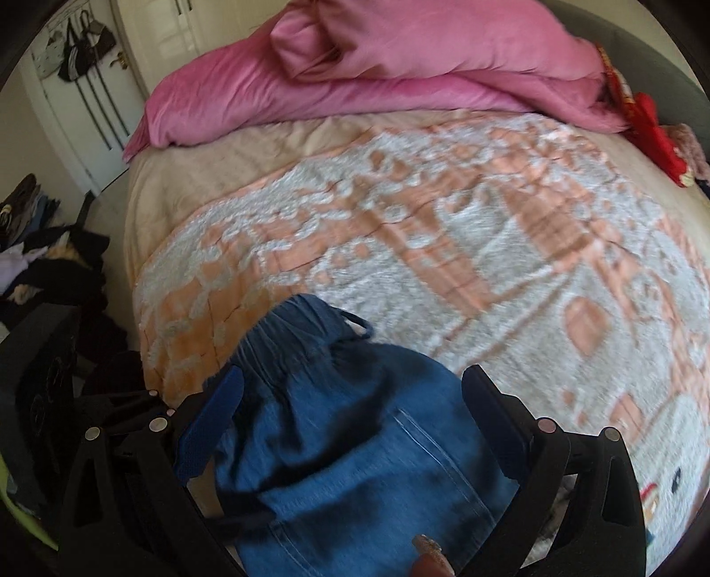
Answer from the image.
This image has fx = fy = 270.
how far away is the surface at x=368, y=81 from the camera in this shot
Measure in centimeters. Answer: 32.3 cm
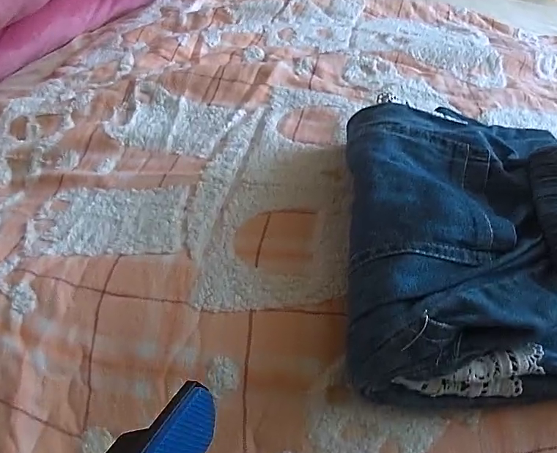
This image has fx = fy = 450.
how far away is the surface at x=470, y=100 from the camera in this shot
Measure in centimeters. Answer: 40.1 cm
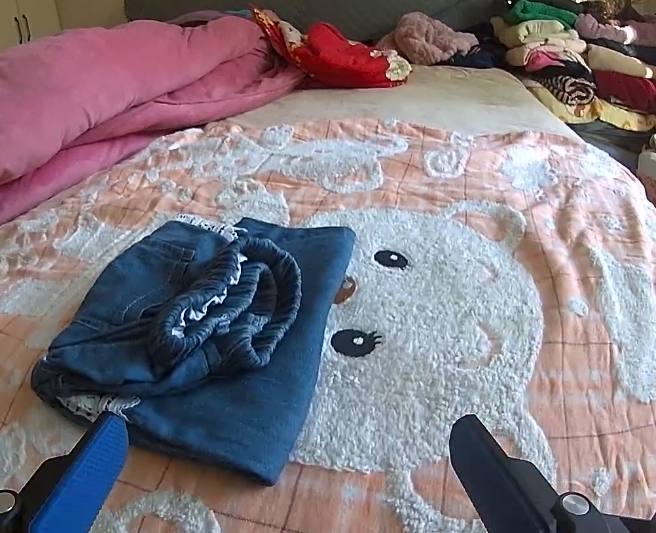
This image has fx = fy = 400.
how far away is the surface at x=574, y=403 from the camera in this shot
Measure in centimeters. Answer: 22.0 cm
